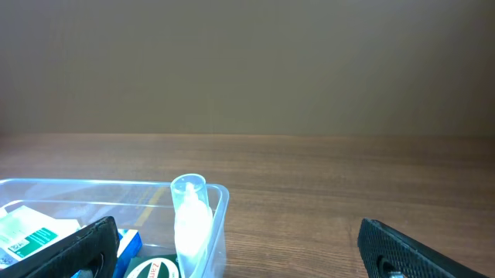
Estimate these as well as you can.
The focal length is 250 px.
Can you confirm the bottle at (189, 224) lies to the right of the end effector? Return a boolean.
=> false
Measure the sideways offset of the container at (93, 184) from the jaws. I need it in centimetres.
=> 19 centimeters to the left
What's the approach-axis offset to the container at (93, 184) from the fingertips, in centimetres?
=> 18 centimeters
